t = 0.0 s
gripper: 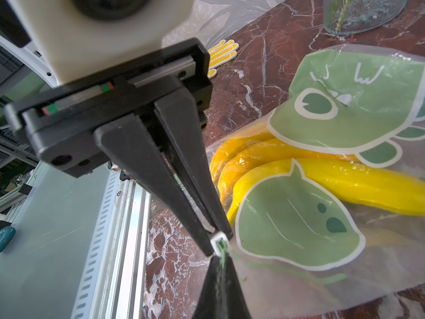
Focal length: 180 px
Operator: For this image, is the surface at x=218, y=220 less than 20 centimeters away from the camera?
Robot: yep
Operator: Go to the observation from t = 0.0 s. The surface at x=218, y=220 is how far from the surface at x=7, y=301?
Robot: 52.7 centimeters
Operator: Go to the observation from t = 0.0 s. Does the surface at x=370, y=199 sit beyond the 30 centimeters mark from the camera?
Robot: nope
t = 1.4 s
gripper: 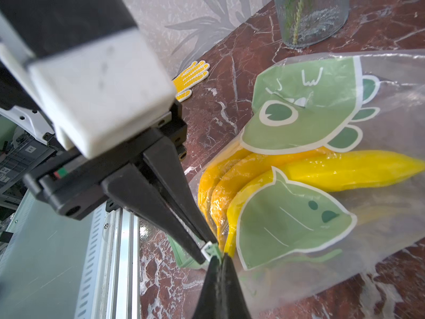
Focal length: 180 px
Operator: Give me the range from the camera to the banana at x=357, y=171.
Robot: 15.9 centimeters
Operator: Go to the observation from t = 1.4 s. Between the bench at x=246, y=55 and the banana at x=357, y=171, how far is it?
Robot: 38.7 centimeters
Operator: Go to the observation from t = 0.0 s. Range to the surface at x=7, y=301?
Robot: 36.0 centimeters
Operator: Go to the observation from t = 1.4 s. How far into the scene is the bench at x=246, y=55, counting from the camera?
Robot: 44.9 centimeters
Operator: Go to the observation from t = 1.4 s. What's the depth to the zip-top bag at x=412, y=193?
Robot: 16.3 centimeters
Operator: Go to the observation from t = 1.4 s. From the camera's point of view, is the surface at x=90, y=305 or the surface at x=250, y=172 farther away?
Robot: the surface at x=90, y=305
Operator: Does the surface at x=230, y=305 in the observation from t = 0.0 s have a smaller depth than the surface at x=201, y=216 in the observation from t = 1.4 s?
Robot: yep
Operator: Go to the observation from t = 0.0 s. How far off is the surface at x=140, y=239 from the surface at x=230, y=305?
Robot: 26.6 centimeters
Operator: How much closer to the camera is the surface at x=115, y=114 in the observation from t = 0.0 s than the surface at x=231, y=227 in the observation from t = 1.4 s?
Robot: 11.1 centimeters
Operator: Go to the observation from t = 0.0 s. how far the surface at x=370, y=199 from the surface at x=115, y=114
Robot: 19.5 centimeters
